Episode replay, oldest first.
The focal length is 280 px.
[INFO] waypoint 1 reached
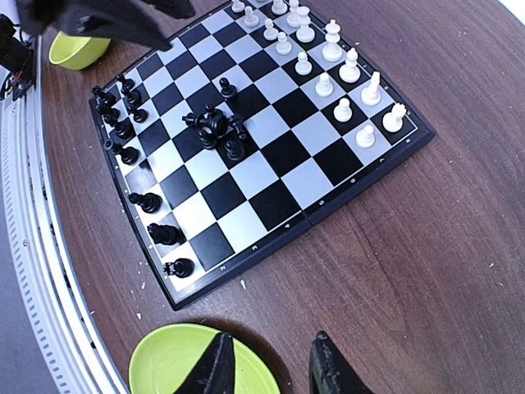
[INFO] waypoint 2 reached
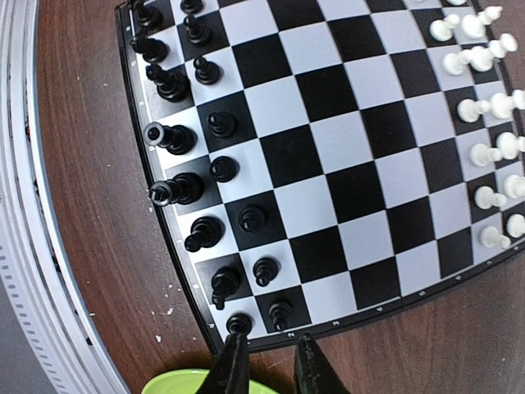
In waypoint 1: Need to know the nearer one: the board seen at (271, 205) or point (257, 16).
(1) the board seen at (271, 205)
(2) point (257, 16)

(1) the board seen at (271, 205)

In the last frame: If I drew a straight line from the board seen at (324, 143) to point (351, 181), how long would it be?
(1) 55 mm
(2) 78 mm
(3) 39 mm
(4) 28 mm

(4) 28 mm

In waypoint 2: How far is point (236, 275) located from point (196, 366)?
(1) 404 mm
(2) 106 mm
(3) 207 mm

(2) 106 mm

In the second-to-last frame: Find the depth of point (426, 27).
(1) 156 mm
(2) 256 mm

(2) 256 mm

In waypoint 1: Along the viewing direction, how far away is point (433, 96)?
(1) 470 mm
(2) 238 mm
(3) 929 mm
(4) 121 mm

(2) 238 mm

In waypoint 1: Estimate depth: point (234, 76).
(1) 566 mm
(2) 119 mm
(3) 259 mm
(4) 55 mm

(3) 259 mm

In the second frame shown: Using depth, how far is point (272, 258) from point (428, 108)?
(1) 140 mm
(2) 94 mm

(1) 140 mm

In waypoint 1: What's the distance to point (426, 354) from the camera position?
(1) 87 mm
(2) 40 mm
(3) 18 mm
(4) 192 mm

(4) 192 mm

